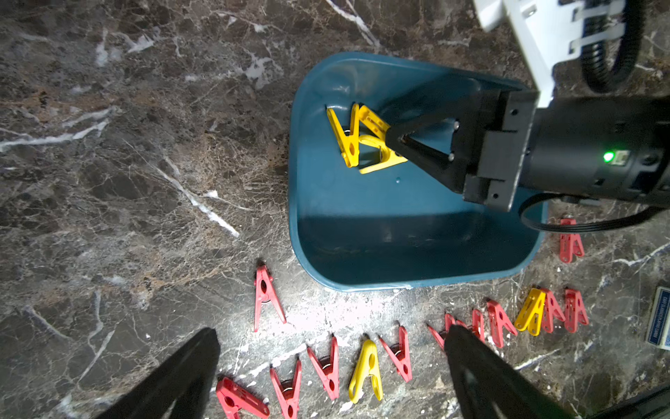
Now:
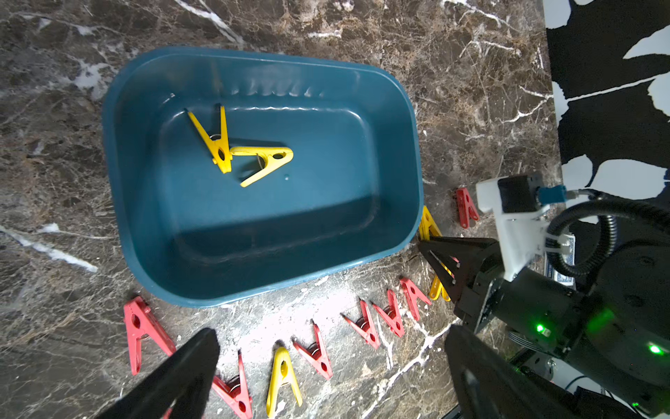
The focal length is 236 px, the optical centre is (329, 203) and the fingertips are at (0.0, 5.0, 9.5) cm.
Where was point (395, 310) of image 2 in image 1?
[479, 332]
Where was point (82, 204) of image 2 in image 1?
[236, 177]
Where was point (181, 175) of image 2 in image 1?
[312, 165]
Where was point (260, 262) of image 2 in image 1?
[364, 258]
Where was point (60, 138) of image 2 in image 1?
[229, 119]
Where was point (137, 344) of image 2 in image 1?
[261, 306]
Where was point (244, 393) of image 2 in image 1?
[335, 373]
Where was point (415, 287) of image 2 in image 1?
[503, 313]
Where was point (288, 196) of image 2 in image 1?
[397, 198]
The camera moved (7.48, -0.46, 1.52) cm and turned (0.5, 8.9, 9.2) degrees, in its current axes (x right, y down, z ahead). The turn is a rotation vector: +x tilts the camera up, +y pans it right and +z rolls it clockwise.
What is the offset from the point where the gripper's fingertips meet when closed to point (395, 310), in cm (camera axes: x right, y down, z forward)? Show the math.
Match in image 1: (479, 332)
Lens distortion: small
Corrected for the turn = (479, 332) rotated by (-0.5, -8.9, -9.2) degrees = (449, 303)
Parallax in x = 449 − 395 = 54 px
Pixels from centre = 449 − 329 = 120 px
Depth = (focal length × move right − pixels from centre × move ahead) / parallax = (236 × 7.48 − 120 × 1.52) / 54 = (1765.28 − 182.4) / 54 = 1582.88 / 54 = 29.3 cm
Right of the camera ≈ 8.3 cm
Down from the camera ≈ 12.6 cm
Offset = (right, down, depth) − fingertips = (8.3, 12.6, 29.3) − (0.0, 5.0, 9.5) = (8.3, 7.6, 19.8) cm
Between the fingers? no
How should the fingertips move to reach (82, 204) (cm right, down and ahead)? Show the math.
Match in image 1: (236, 177)
Lens distortion: small
Corrected for the turn = (236, 177) rotated by (-0.5, -8.9, -9.2) degrees = (188, 197)
Parallax in x = 188 − 82 = 106 px
Pixels from centre = 188 − 329 = -141 px
Depth = (focal length × move right − pixels from centre × move ahead) / parallax = (236 × 7.48 − (-141) × 1.52) / 106 = (1765.28 − (-214.32)) / 106 = 1979.6 / 106 = 18.7 cm
Right of the camera = (x − centre x) × depth / focal length = (82 − 329) × 18.7 / 236 = -19.6 cm
Down from the camera = (y − centre y) × depth / focal length = (204 − 203) × 18.7 / 236 = 0.1 cm
Offset = (right, down, depth) − fingertips = (-19.6, 0.1, 18.7) − (0.0, 5.0, 9.5) = (-19.6, -4.9, 9.2) cm
Between the fingers? no
